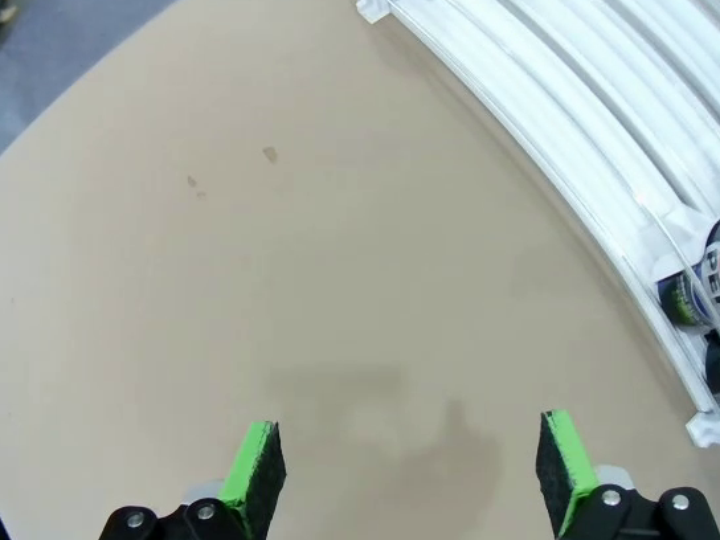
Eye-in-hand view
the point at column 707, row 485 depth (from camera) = 233 mm
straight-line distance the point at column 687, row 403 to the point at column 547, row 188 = 164 mm
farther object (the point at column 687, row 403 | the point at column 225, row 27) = the point at column 225, row 27
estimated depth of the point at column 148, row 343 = 297 mm
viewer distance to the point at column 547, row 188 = 278 mm
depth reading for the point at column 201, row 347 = 291 mm
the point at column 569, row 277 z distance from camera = 269 mm
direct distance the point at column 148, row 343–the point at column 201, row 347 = 41 mm
